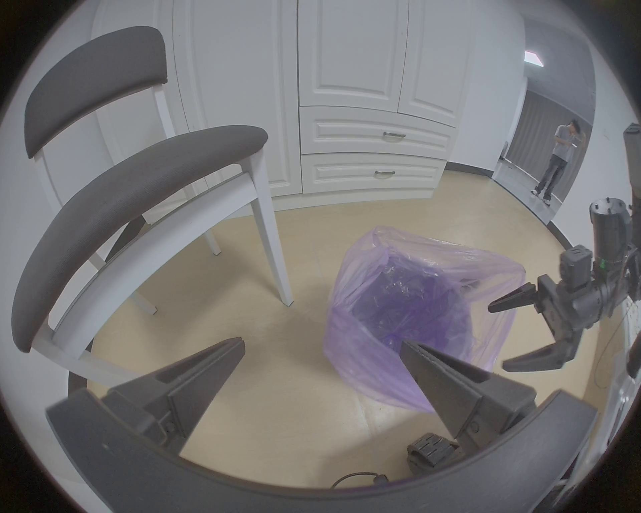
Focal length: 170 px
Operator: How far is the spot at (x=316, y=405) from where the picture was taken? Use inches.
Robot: About 12.6 in.
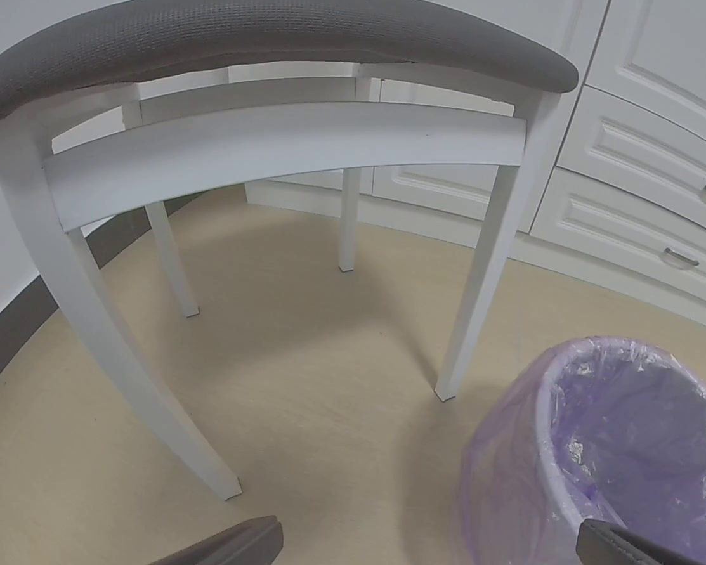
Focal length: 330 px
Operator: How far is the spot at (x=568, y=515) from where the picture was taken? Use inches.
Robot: About 4.9 in.
